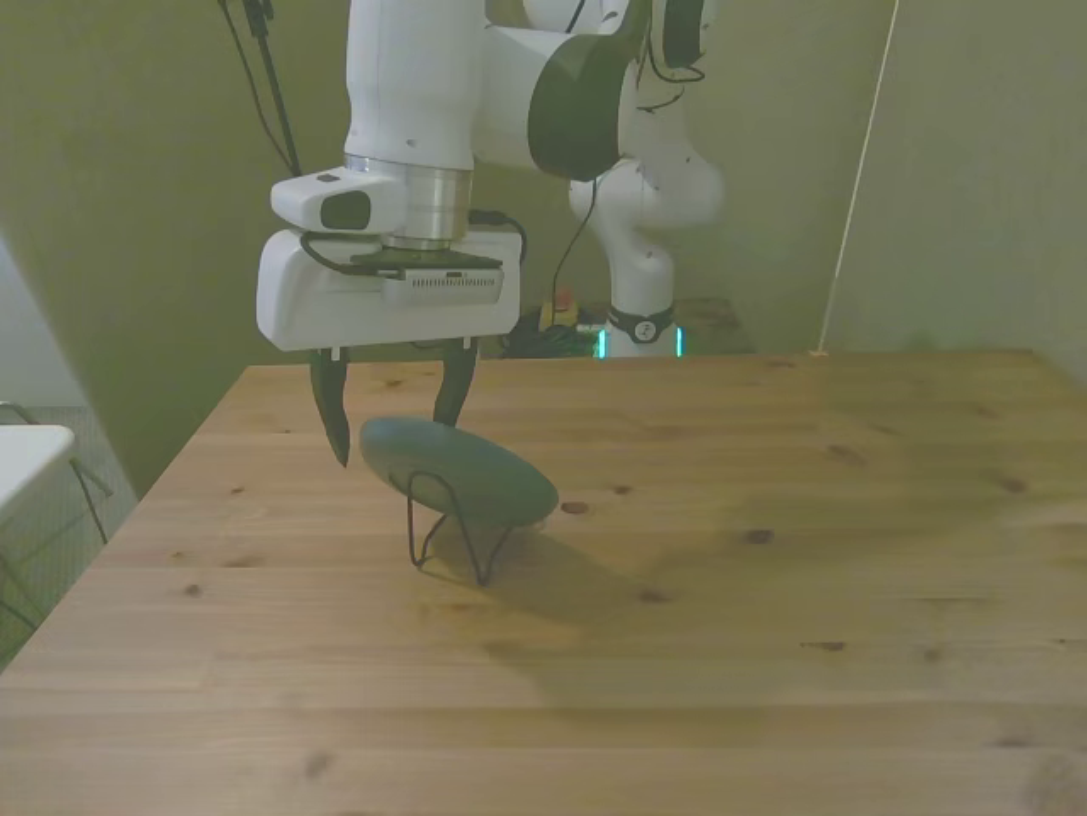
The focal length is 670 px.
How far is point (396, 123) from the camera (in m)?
0.41
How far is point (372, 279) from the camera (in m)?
0.46
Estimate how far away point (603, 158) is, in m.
0.48
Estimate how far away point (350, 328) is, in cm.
46.0
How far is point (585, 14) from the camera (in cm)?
59.3
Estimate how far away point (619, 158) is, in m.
0.49
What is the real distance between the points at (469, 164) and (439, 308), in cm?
10.6
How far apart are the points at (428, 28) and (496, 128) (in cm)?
9.3
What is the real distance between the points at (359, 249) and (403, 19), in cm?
13.6
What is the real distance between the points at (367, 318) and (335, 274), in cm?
3.8
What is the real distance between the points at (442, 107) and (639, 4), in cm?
22.6
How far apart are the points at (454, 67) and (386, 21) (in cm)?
4.5
